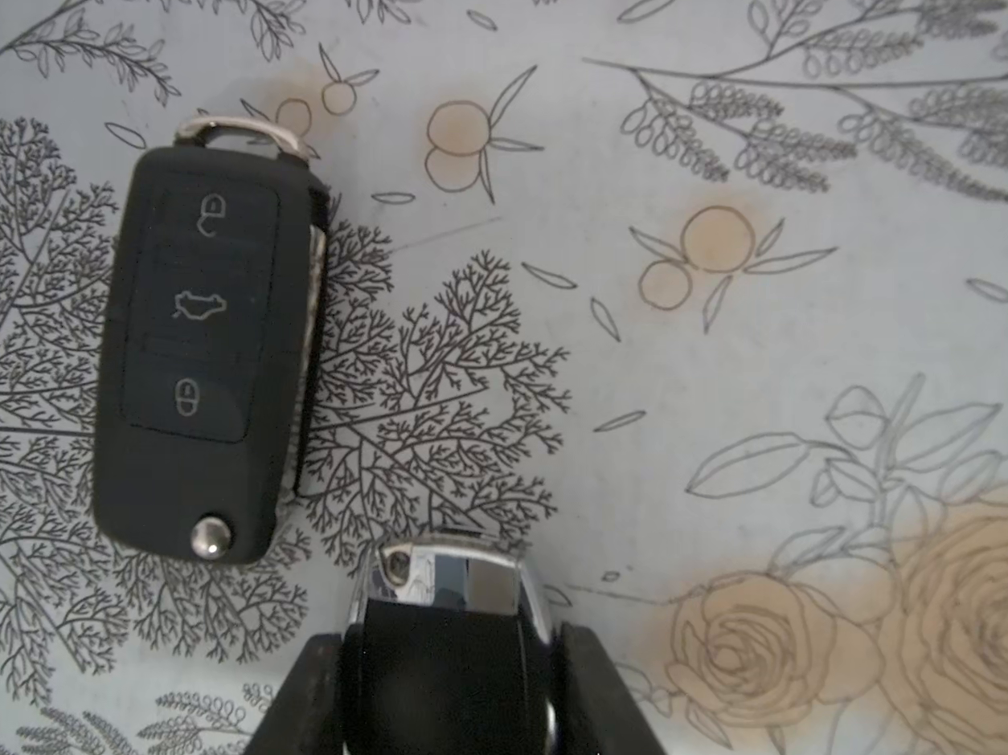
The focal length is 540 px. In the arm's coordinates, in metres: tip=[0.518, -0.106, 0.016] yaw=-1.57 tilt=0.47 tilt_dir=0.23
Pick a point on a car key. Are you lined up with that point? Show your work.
Car key: pixel (444, 585)
Spot straight below the gripper: (444, 655)
Error right in the image ≈ 0.001 m
Error up in the image ≈ 0.015 m
Image right, in the arm's axes = (cos(yaw), sin(yaw)) = (cos(-1.57), sin(-1.57)) = (0.001, -1.000)
Image up, in the arm's axes = (-sin(yaw), cos(yaw)) = (1.000, 0.001)
Move = error right × image right + error up × image up = 0.001 × (0.001, -1.000) + 0.015 × (1.000, 0.001) = (0.015, -0.001) m
New position = tip + move = (0.518, -0.106) + (0.015, -0.001) = (0.533, -0.107) m
Distance to move = √(0.015² + (-0.001)²) = 0.015 m
Lined up (within 0.02 m)? 0.015 < 0.02, so yes
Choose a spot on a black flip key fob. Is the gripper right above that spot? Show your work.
Black flip key fob: pixel (202, 346)
Spot straight below the gripper: (444, 655)
Error right in the image ≈ -0.036 m
Error up in the image ≈ 0.051 m
Image right, in the arm's axes = (cos(yaw), sin(yaw)) = (cos(-1.57), sin(-1.57)) = (0.001, -1.000)
Image up, in the arm's axes = (-sin(yaw), cos(yaw)) = (1.000, 0.001)
Move = error right × image right + error up × image up = -0.036 × (0.001, -1.000) + 0.051 × (1.000, 0.001) = (0.051, 0.036) m
New position = tip + move = (0.518, -0.106) + (0.051, 0.036) = (0.569, -0.070) m
Distance to move = √(0.051² + 0.036²) = 0.062 m
Lined up (within 0.02 m)? 0.062 ≥ 0.02, so no
